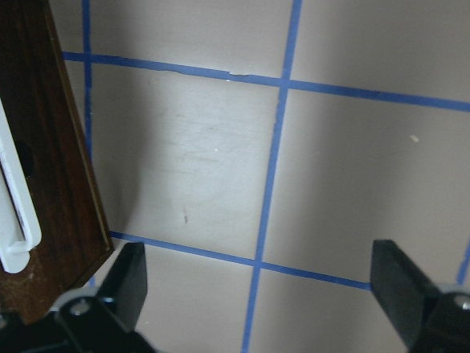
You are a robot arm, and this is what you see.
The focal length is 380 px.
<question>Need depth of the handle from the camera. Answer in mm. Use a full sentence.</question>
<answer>The photo places the handle at a depth of 346 mm.</answer>
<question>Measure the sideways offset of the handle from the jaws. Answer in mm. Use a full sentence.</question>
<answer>Compared with the fingertips, the handle sits off to the side by 218 mm to the left.</answer>
